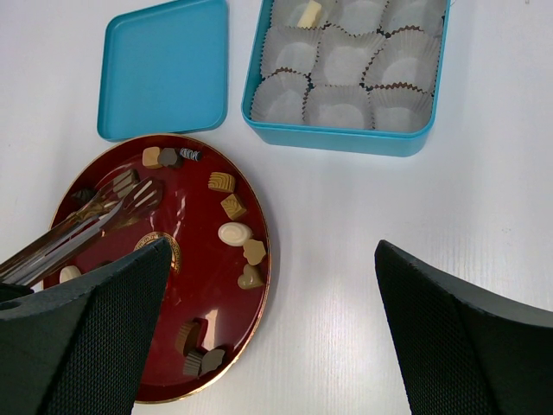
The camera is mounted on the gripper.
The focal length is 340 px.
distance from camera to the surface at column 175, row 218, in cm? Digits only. 40.6
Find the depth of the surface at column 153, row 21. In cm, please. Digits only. 46.8
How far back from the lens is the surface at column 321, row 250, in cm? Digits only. 35.7
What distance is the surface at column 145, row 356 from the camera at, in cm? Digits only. 12.2
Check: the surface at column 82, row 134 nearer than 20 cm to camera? no
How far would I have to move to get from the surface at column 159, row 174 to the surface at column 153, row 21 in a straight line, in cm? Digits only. 22.5
